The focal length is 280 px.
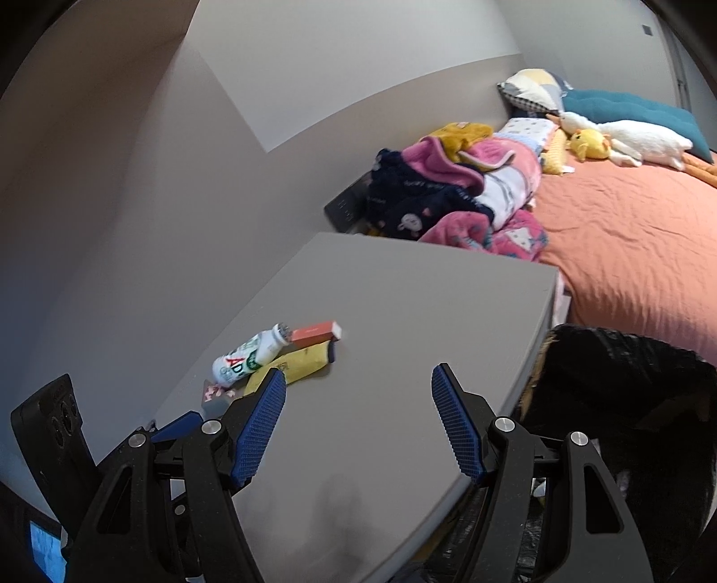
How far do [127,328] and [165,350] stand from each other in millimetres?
94

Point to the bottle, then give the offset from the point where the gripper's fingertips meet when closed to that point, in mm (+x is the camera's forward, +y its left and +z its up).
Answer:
(251, 354), offset (233, 153, -38)

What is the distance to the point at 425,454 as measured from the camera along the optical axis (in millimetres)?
207

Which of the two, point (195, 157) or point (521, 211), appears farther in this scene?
point (521, 211)

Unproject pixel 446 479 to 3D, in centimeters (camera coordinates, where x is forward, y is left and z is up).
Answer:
(18.3, -7.1, -14.5)

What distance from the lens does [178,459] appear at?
0.202 ft

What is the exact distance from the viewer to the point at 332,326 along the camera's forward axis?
1.125 feet

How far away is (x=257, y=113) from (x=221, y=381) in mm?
504

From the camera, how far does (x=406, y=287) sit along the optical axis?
36.0 cm

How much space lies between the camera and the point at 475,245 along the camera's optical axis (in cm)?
43.4

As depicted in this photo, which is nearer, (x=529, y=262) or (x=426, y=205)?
(x=529, y=262)

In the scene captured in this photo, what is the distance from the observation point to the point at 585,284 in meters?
0.509

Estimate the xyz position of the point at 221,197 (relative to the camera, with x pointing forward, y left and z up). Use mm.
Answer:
(448, 261, 196)

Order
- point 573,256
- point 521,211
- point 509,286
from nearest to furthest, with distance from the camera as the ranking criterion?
point 509,286, point 573,256, point 521,211

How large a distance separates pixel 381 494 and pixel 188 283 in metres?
0.471

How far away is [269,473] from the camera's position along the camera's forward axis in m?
0.252

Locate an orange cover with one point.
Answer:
[627,233]

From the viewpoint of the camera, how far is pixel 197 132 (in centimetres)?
37.3

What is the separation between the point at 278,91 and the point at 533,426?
813mm
